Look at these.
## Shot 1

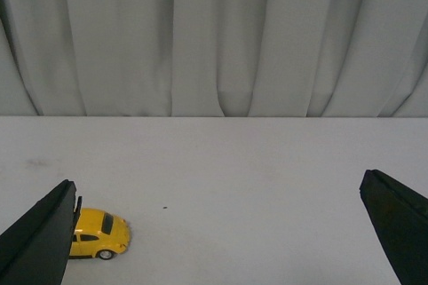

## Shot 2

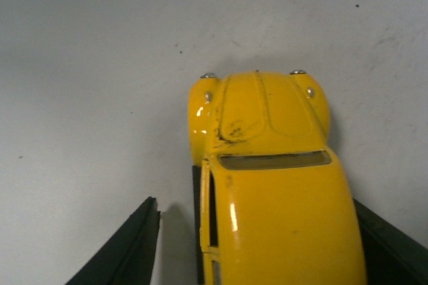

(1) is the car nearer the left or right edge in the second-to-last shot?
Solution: left
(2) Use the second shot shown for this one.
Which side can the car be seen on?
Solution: right
